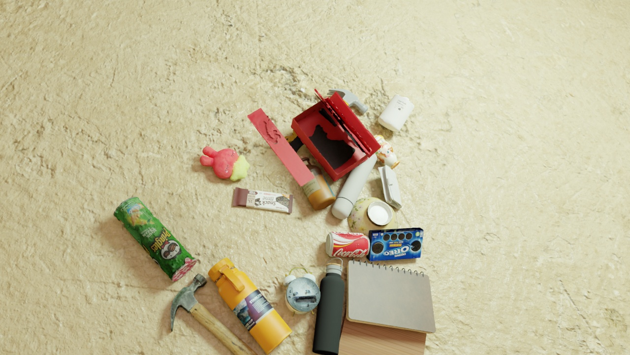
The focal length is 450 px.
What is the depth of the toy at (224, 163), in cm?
121.8
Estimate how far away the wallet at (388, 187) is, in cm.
128.6
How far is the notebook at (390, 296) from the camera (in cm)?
113.8
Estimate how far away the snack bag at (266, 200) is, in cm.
121.0
